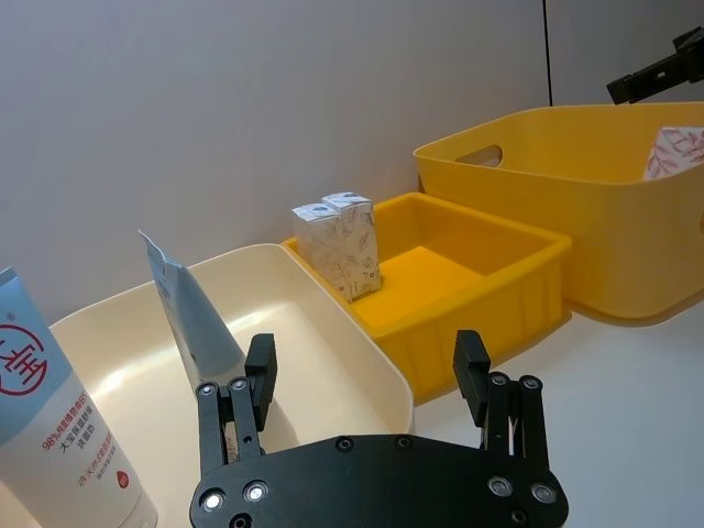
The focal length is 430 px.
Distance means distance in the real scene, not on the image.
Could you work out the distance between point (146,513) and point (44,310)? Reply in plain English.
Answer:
About 26 cm.
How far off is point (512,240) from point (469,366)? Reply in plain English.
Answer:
Approximately 24 cm.
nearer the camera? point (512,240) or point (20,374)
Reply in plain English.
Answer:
It's point (20,374).
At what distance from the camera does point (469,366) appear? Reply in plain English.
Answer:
Roughly 17 cm from the viewpoint.
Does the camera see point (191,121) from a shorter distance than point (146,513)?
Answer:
No
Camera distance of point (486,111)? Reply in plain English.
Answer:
54 cm.
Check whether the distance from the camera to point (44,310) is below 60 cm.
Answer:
Yes
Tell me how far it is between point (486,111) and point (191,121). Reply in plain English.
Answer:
The distance is about 35 cm.
